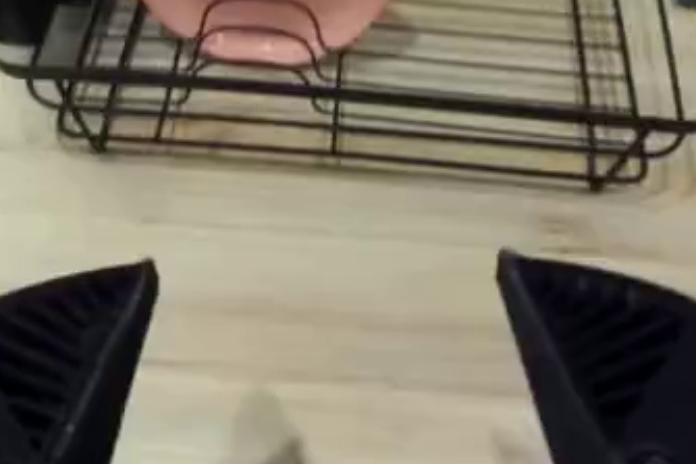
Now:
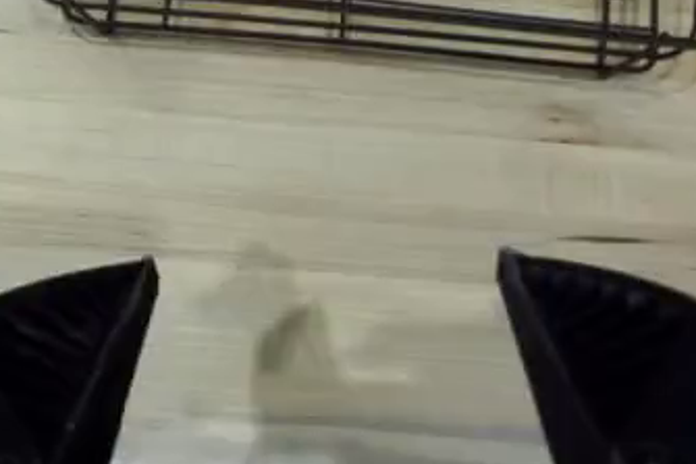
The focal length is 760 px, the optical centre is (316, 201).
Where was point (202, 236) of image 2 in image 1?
[182, 346]
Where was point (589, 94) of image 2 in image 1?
[582, 207]
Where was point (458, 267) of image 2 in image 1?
[462, 379]
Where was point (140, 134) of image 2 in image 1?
[123, 243]
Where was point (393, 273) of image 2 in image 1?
[392, 386]
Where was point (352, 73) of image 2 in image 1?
[343, 187]
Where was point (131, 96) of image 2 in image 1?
[118, 207]
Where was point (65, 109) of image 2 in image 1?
[48, 219]
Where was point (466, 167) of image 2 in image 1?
[464, 276]
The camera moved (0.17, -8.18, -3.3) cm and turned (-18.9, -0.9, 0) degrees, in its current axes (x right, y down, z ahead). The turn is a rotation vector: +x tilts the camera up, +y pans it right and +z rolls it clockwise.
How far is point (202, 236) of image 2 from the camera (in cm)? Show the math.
Same point in image 1: (182, 346)
Lens distortion: small
Without the rotation = (182, 346) rotated by (18.9, 0.9, 0) degrees = (195, 93)
Disparity in y = 93 - 236 = -143 px
Pixels from centre = 93 - 201 = -108 px
Depth = (focal length · move down - pixels from centre · move ahead) / disparity = (760 · (-8.18) - (-108) · (-3.3)) / (-143) = (-6216.8 - 356.4) / (-143) = -6573.2 / (-143) = 46.0 cm
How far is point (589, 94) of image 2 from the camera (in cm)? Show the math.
Same point in image 1: (582, 207)
Lens distortion: small
Without the rotation = (582, 207) rotated by (18.9, 0.9, 0) degrees = (610, -53)
Disparity in y = -53 - 94 = -147 px
Pixels from centre = -53 - 201 = -254 px
Depth = (focal length · move down - pixels from centre · move ahead) / disparity = (760 · (-8.18) - (-254) · (-3.3)) / (-147) = (-6216.8 - 838.2) / (-147) = -7055 / (-147) = 48.0 cm
